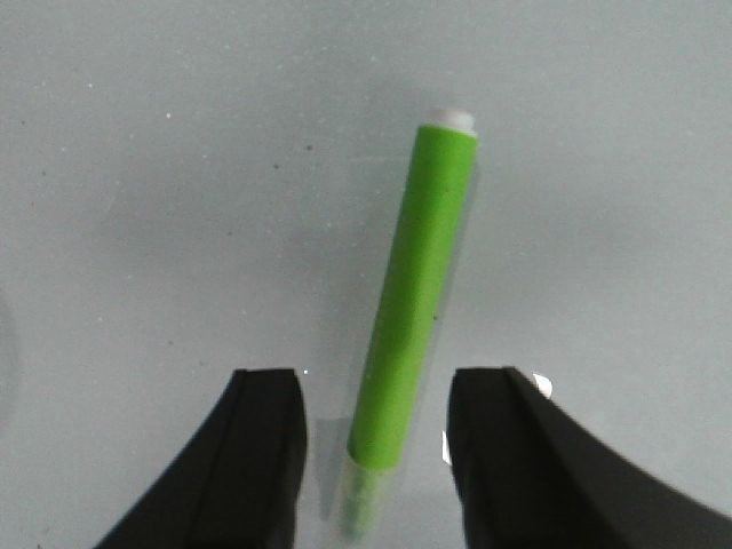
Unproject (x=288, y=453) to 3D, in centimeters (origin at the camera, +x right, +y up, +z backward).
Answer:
(-1.2, -3.0, -8.9)

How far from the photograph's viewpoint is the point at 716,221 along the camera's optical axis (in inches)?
5.98

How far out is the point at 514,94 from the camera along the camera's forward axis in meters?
0.152

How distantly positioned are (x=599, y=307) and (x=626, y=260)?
0.048ft

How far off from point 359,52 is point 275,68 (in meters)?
0.024

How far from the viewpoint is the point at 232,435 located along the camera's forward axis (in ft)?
0.295

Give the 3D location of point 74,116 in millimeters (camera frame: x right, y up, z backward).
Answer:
(-83, 42, -164)

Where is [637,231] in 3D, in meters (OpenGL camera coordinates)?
(0.075, 0.008, -0.154)

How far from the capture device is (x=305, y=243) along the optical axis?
0.162 m

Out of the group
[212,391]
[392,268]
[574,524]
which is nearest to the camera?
[574,524]

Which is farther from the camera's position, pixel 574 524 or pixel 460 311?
pixel 460 311

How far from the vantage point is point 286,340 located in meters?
0.166

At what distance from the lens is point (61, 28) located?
0.528 ft

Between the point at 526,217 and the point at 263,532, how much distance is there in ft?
0.370

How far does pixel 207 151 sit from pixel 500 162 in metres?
0.082

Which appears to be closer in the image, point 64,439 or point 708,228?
point 708,228

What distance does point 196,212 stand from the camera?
164mm

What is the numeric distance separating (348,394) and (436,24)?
0.349 ft

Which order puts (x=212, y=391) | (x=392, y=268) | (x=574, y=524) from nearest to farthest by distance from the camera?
(x=574, y=524) < (x=392, y=268) < (x=212, y=391)

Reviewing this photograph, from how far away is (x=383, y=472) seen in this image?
16.9 cm

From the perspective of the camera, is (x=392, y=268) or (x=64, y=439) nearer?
(x=392, y=268)

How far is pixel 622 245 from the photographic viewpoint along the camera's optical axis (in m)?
0.155

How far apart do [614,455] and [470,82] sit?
0.106 metres
